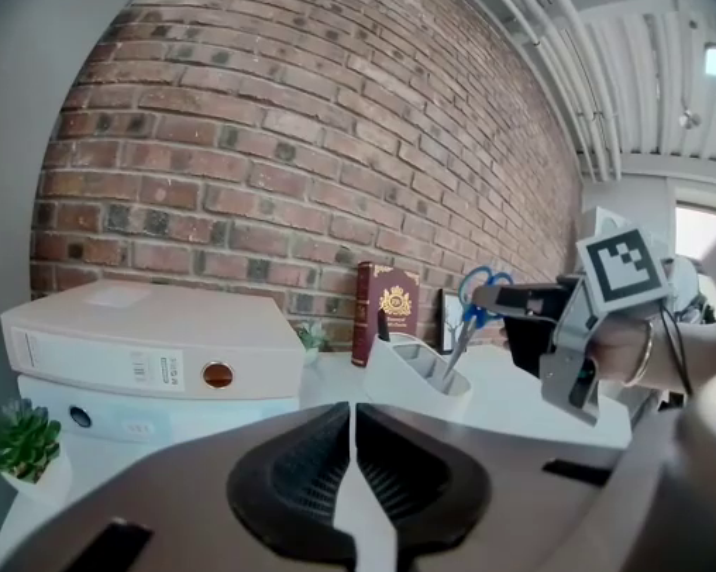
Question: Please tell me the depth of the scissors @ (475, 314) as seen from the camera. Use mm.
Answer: 240

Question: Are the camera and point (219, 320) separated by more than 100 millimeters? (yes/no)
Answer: yes

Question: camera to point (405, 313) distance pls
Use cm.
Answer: 49.9

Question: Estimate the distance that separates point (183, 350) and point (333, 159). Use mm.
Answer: 433

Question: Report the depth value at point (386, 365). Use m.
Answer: 0.319

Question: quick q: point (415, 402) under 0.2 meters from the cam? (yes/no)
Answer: no

